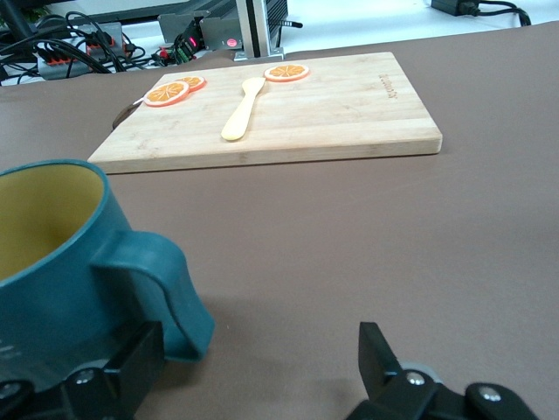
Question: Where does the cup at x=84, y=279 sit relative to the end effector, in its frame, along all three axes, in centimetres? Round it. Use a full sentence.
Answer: To touch the cup at x=84, y=279, the robot must shift its gripper 6 centimeters left, 4 centimeters up and 4 centimeters back.

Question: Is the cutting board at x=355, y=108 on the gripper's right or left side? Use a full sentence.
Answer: Relative to my fingers, the cutting board at x=355, y=108 is on my right.

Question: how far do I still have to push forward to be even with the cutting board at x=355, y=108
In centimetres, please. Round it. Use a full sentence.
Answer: Along the gripper's pointing direction, the cutting board at x=355, y=108 lies ahead of the fingertips by 19 centimeters.

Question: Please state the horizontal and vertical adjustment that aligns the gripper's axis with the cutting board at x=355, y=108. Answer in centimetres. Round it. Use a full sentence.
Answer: Aligning the claw with the cutting board at x=355, y=108 in the gripper's own frame takes 8 centimeters right and 15 centimeters up.

